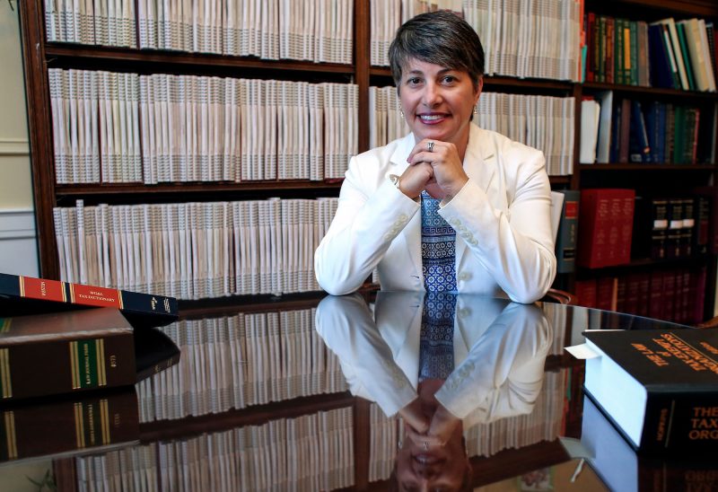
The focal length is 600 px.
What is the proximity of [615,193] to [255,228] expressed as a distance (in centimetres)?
195

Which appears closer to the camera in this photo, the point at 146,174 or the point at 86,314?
the point at 86,314

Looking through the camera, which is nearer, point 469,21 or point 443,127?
point 443,127

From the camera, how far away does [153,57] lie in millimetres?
2207

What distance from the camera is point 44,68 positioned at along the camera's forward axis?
2016 millimetres

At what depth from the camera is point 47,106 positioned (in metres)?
2.02

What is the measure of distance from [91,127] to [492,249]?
1.47 meters

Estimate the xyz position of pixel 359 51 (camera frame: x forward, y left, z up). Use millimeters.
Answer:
(2520, -2, 820)

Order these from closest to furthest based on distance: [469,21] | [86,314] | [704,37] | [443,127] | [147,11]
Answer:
[86,314] < [443,127] < [147,11] < [469,21] < [704,37]

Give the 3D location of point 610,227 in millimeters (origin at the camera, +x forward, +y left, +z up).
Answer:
(3176, -1340, 98)

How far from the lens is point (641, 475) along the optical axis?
0.61 meters

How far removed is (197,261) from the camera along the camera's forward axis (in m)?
2.32

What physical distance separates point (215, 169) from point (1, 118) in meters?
0.80

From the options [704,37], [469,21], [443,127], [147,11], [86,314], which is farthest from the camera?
[704,37]

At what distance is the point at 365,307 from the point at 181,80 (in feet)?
4.19

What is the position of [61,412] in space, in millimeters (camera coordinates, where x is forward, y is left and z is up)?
(815, 407, -227)

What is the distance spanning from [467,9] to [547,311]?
1.78 metres

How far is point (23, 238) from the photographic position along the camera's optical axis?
2.29 metres

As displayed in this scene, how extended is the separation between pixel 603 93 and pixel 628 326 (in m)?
2.27

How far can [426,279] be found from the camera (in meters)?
1.74

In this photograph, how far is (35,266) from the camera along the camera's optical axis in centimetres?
233

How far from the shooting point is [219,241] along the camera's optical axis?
7.70 feet

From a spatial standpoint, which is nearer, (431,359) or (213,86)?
(431,359)
